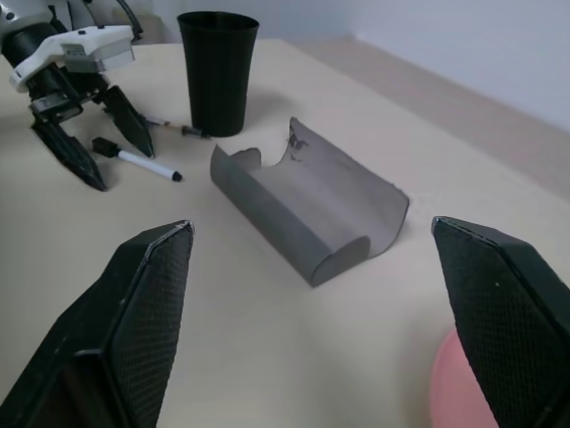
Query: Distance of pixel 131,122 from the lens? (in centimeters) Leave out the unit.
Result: 38.3
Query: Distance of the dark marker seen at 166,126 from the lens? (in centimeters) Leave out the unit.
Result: 44.6
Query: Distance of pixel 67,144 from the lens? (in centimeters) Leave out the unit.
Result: 33.2
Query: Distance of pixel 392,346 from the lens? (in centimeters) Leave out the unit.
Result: 25.1
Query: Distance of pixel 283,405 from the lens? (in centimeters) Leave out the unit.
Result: 21.5
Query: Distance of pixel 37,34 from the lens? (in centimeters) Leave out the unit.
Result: 32.2
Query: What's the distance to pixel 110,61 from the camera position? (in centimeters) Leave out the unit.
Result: 31.7
